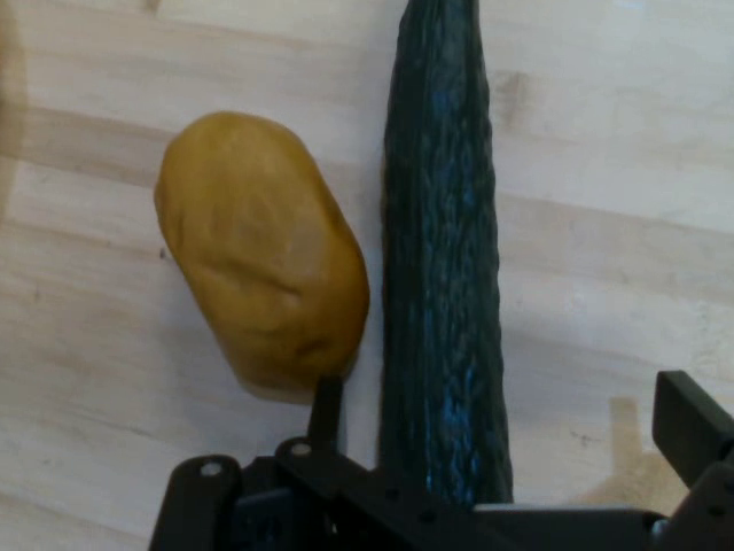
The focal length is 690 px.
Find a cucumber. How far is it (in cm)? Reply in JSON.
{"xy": [444, 416], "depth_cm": 18.9}
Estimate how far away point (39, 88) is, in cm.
28.4
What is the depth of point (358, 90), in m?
0.263
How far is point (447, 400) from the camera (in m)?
0.190
